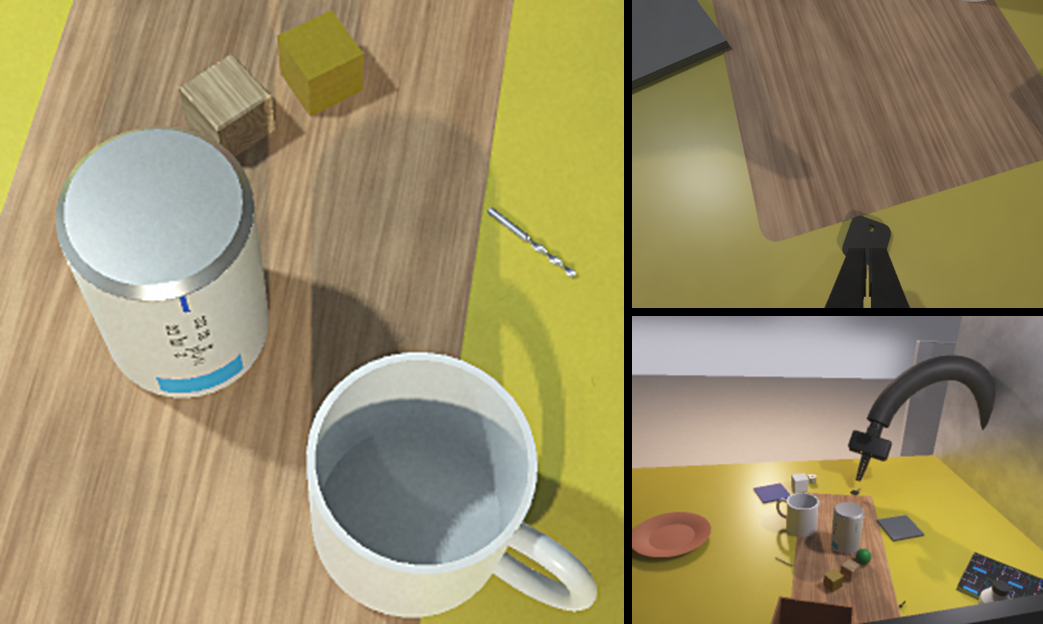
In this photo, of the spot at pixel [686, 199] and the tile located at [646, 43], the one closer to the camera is the spot at pixel [686, 199].
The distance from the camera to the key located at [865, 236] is 18.1 cm.
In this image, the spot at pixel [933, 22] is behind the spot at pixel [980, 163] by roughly 4.9 cm.
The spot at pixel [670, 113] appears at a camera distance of 21.1 cm.
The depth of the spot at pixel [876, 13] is 25.4 cm.
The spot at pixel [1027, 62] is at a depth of 24.2 cm.
